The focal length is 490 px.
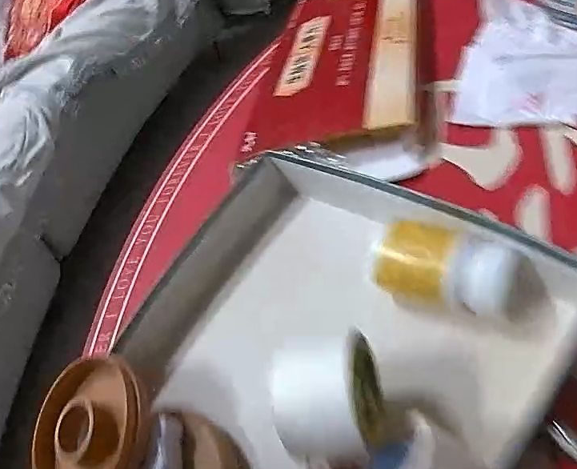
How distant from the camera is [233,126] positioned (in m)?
0.419

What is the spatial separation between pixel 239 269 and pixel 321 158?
0.087 m

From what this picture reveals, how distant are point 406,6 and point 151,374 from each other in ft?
1.158

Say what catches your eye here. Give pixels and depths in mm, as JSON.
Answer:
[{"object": "brown spool", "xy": [88, 433], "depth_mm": 206}]

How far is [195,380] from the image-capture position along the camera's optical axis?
261 millimetres

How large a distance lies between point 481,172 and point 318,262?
10.7 centimetres

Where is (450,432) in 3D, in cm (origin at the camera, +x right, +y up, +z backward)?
(6.7, -8.1, -18.4)

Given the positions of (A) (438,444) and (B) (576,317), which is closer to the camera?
(A) (438,444)

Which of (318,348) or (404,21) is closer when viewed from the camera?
(318,348)

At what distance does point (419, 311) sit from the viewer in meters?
0.226

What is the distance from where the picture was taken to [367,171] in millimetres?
303

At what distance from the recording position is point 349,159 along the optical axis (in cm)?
31.2

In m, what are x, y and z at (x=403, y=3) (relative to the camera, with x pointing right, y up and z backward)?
(0.088, 0.213, -0.404)

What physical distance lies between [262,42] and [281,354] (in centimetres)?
153.8

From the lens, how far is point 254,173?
12.19 inches

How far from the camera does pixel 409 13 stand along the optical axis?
1.270 ft

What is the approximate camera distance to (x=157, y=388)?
0.893ft
